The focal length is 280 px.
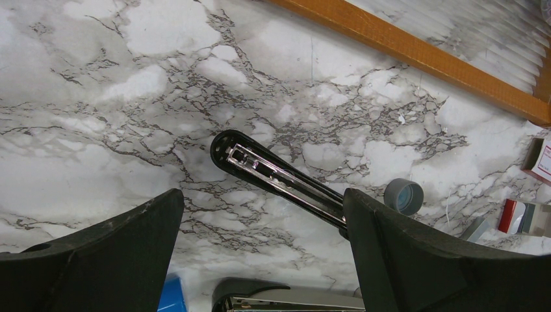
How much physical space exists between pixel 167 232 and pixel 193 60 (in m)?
0.119

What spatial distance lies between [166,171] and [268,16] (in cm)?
13.2

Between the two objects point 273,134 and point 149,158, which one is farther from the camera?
point 273,134

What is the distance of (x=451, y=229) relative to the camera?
298 mm

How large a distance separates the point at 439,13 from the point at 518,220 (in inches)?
9.82

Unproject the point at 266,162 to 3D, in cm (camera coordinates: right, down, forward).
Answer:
(-0.9, 0.3, 20.5)

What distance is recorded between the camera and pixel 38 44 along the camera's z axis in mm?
161

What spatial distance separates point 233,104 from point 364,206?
0.124 m

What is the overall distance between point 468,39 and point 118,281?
328 millimetres

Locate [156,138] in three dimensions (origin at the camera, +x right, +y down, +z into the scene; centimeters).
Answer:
(-8.2, -1.4, 19.0)

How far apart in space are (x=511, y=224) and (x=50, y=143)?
43.8 cm

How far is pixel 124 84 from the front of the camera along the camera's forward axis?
7.04 inches

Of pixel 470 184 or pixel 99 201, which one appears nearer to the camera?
pixel 99 201

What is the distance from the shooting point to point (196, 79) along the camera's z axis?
19.2 centimetres

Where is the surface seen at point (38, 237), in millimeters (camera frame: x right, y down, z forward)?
(-153, 50, 177)

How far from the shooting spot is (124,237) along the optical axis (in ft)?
0.291

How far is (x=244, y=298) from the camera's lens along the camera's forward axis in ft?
0.667

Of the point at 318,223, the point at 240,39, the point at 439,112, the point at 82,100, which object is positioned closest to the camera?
the point at 82,100

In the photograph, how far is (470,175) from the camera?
29.4 cm

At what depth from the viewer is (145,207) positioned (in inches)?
4.37

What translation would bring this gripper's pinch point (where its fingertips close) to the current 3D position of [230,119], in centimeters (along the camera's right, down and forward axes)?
(-2.7, -4.8, 5.5)

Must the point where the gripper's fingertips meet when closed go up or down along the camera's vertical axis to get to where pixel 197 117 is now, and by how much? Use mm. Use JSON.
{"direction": "up", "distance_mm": 48}

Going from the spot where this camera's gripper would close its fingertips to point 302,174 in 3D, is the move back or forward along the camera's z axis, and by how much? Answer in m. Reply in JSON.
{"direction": "forward", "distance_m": 0.068}

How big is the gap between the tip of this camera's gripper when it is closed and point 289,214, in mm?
88

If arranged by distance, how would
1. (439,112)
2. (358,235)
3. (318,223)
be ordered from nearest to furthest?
1. (358,235)
2. (318,223)
3. (439,112)

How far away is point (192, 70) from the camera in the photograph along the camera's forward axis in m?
0.191

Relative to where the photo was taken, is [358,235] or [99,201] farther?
[99,201]
